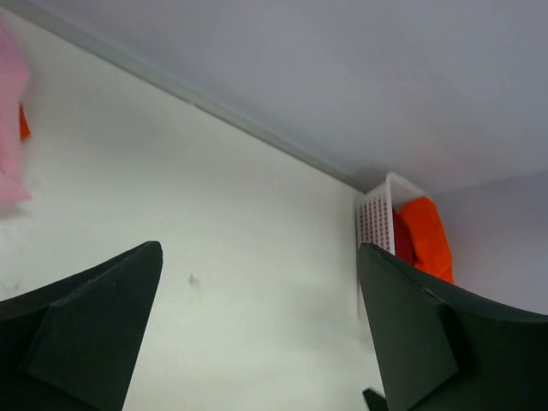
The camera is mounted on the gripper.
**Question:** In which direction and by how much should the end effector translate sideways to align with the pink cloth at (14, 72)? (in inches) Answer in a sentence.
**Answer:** Measured sideways from the fingers, the position of the pink cloth at (14, 72) is 9.7 in left.

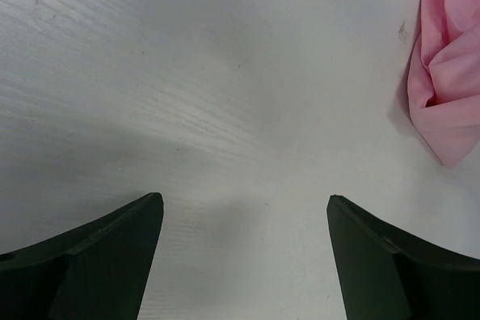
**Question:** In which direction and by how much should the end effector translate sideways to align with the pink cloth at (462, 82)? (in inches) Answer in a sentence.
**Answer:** Measured sideways from the fingers, the position of the pink cloth at (462, 82) is 7.1 in right.

